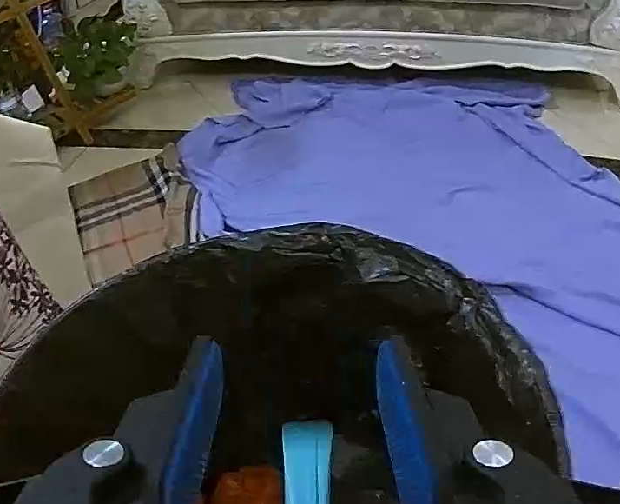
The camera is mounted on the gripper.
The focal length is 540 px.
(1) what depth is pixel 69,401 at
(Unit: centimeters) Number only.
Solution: 26.3
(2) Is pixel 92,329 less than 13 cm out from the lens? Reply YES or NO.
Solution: NO
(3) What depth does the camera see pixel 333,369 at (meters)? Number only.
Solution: 0.318
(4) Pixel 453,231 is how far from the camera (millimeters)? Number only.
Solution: 1073
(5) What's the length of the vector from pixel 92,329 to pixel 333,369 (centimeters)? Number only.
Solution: 14.2
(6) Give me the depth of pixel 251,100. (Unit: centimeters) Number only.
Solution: 154.3
